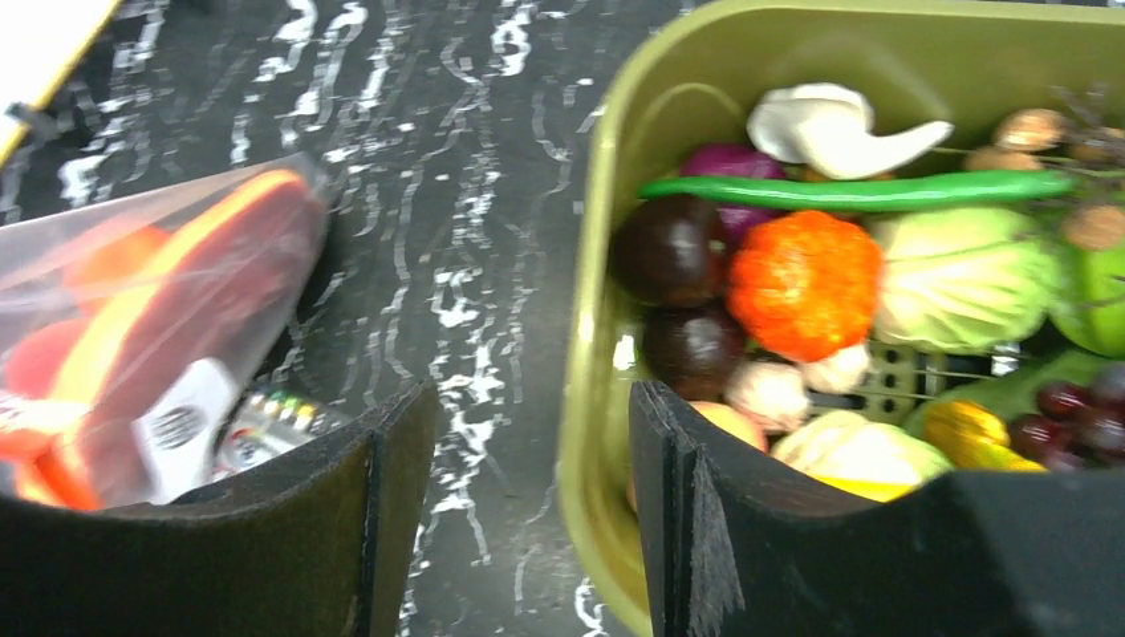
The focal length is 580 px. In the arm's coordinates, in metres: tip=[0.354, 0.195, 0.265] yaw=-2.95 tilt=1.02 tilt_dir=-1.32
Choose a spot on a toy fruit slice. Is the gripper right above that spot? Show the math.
Toy fruit slice: pixel (232, 258)
Going straight down, the gripper lands at: (558, 396)
Error right in the image: about -0.201 m
Error up in the image: about 0.085 m
Image right, in the arm's axes = (cos(yaw), sin(yaw)) = (cos(-2.95), sin(-2.95)) = (-0.982, -0.190)
Image up, in the arm's axes = (-sin(yaw), cos(yaw)) = (0.190, -0.982)
Move = error right * image right + error up * image up = -0.201 * (-0.982, -0.190) + 0.085 * (0.190, -0.982) = (0.214, -0.045) m
Goal = tip + move = (0.354, 0.195) + (0.214, -0.045) = (0.568, 0.150) m
Length of the move = sqrt(0.214^2 + (-0.045)^2) = 0.219 m
Lined up (within 0.02 m)? 0.219 >= 0.02, so no
